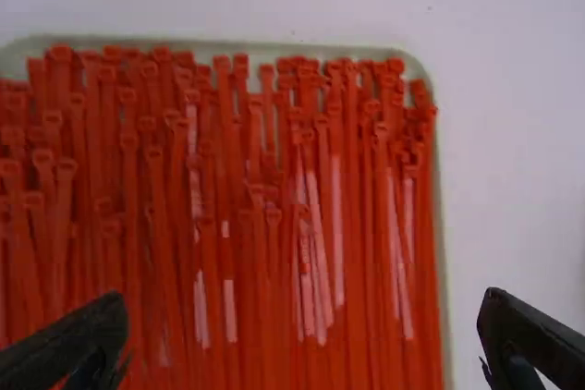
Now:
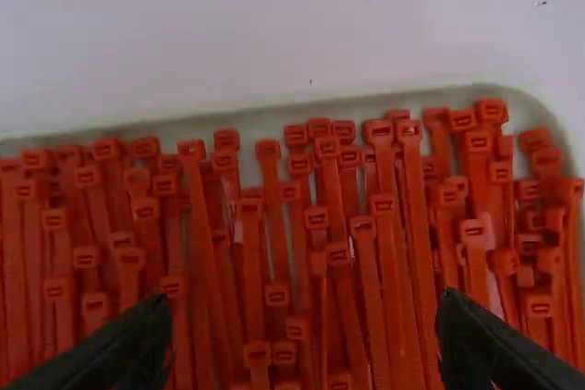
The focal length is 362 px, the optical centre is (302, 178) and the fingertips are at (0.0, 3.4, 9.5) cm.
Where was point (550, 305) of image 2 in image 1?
[415, 171]
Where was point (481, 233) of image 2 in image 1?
[385, 130]
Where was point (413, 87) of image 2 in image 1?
[355, 44]
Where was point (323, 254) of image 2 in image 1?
[298, 134]
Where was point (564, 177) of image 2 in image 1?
[428, 106]
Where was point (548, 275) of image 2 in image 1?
[416, 155]
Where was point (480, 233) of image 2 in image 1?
[384, 130]
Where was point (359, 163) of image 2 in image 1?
[320, 85]
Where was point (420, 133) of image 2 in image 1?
[356, 72]
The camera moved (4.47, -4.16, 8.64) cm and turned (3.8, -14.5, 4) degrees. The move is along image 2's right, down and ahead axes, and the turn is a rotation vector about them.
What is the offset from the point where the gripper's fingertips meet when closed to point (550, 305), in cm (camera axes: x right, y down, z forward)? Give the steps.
In image 1: (415, 171)
Lens distortion: small
Without the rotation = (415, 171) rotated by (-3.8, 14.5, -4) degrees = (527, 183)
Parallax in y = 183 - 305 = -122 px
Pixels from centre = 183 - 178 = 5 px
Depth = (focal length * move down - pixels from centre * move ahead) / parallax = (362 * (-4.16) - 5 * 8.64) / (-122) = (-1505.92 - 43.2) / (-122) = -1549.12 / (-122) = 12.7 cm
Right of the camera = (x - centre x) * depth / focal length = (550 - 302) * 12.7 / 362 = 8.7 cm
Down from the camera = (y - centre y) * depth / focal length = (305 - 178) * 12.7 / 362 = 4.5 cm
From the fingertips = (right, down, depth) - fingertips = (8.7, 4.5, 12.7) - (0.0, 3.4, 9.5) = (8.7, 1.1, 3.2) cm
Would the fingertips close on that exact spot? no
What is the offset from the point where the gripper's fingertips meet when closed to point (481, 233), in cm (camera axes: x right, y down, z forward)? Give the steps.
In image 1: (385, 130)
Lens distortion: small
Without the rotation = (385, 130) rotated by (-3.8, 14.5, -4) degrees = (485, 141)
Parallax in y = 141 - 233 = -92 px
Pixels from centre = 141 - 178 = -37 px
Depth = (focal length * move down - pixels from centre * move ahead) / parallax = (362 * (-4.16) - (-37) * 8.64) / (-92) = (-1505.92 - (-319.68)) / (-92) = -1186.24 / (-92) = 12.9 cm
Right of the camera = (x - centre x) * depth / focal length = (481 - 302) * 12.9 / 362 = 6.4 cm
Down from the camera = (y - centre y) * depth / focal length = (233 - 178) * 12.9 / 362 = 2.0 cm
From the fingertips = (right, down, depth) - fingertips = (6.4, 2.0, 12.9) - (0.0, 3.4, 9.5) = (6.4, -1.4, 3.4) cm
Would the fingertips close on that exact spot? no
